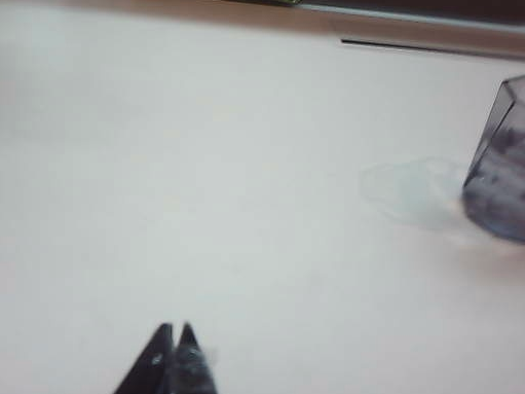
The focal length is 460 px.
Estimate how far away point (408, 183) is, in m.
0.39
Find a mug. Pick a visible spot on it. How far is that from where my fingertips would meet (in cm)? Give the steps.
Where the fingertips would meet: at (175, 342), depth ≈ 9.5 cm
Mug: at (510, 164), depth ≈ 31.8 cm
Ahead = object depth - fingertip depth = 31.8 - 9.5 = 22.3 cm
Right of the fingertips ≈ 20.5 cm
Down from the fingertips ≈ -3.2 cm
Total distance = √(ahead² + right² + down²) = √(22.3² + 20.5² + (-3.2)²) = 30.5 cm
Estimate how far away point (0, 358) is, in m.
0.23
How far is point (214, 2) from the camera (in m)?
0.75
